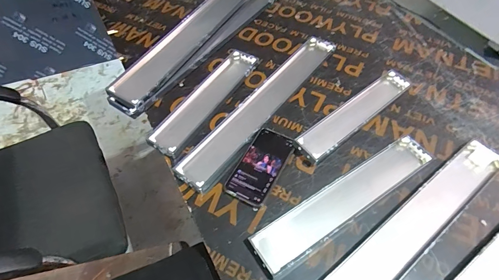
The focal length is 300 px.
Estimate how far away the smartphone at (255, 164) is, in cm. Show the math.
Edge pixels: (279, 133), (240, 200)
Physical size across the line of sight ~ 14.2 cm
Size in the image = sqrt((279 - 240)**2 + (200 - 133)**2) = 78 px
Depth = focal length * physical size / size in the image = 300 * 14.2 / 78 = 54.6 cm
